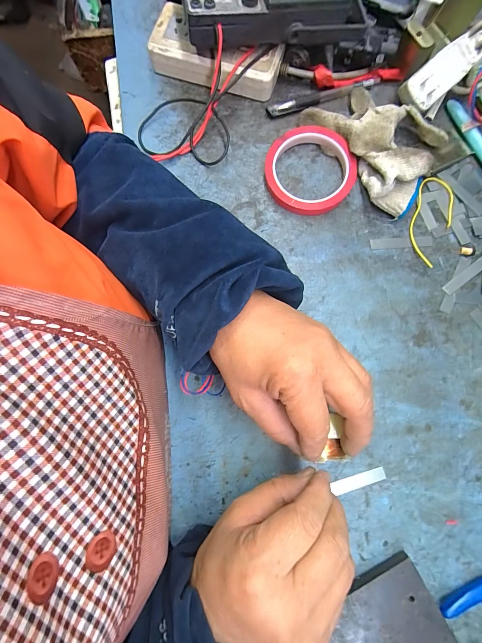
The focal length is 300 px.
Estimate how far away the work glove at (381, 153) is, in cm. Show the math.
Edge pixels: (302, 111), (414, 196)
True span ≈ 15.2 cm
Span in pixels = √((414 - 302)² + (196 - 111)²) = 141 px
Depth = focal length × true span / span in pixels = 300 × 15.2 / 141 = 32.3 cm
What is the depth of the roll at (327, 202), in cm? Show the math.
Edge pixels: (264, 170), (357, 170)
True span ≈ 10.3 cm
Span in pixels = 357 - 264 = 93 px
Depth = focal length × true span / span in pixels = 300 × 10.3 / 93 = 33.2 cm
